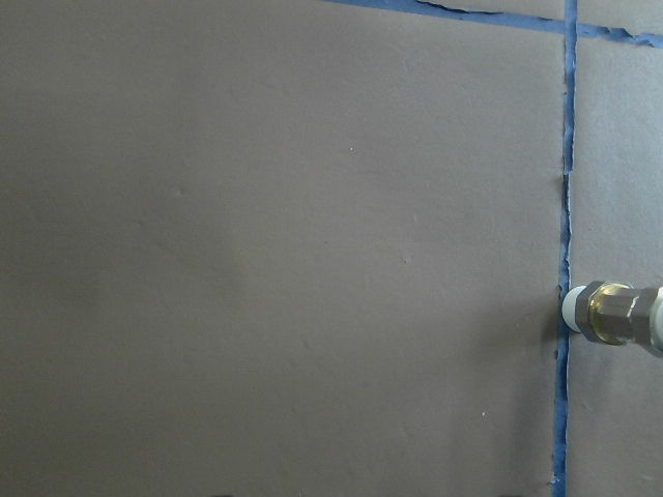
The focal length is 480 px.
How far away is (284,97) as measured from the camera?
1.008 ft

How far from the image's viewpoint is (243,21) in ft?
1.000

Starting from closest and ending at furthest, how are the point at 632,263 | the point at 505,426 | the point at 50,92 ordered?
the point at 50,92 < the point at 505,426 < the point at 632,263

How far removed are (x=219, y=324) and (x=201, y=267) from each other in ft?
0.120

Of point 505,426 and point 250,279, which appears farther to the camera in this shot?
point 505,426

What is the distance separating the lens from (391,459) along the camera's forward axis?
0.310 metres

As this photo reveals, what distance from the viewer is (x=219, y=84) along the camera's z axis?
30.1cm

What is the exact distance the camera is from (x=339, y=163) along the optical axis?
0.312m

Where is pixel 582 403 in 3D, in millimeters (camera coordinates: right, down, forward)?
(174, 106, 335)

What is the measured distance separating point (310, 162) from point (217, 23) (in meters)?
0.104

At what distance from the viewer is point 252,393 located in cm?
29.8

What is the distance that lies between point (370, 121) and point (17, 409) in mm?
274

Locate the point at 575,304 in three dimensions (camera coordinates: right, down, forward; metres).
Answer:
(0.162, 0.036, 0.321)

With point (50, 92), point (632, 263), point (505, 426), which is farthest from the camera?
point (632, 263)

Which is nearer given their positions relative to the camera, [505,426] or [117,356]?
[117,356]

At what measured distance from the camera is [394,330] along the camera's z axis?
12.37 inches

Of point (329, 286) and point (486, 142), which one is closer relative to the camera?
point (329, 286)

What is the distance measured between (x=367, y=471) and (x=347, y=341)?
3.31 inches

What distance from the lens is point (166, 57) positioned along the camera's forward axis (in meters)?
0.296

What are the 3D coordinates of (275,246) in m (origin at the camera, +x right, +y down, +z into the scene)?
(-0.036, -0.003, 0.303)

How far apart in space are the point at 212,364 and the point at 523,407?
209mm

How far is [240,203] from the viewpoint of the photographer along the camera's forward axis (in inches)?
11.84

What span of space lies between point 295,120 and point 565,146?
0.190 meters
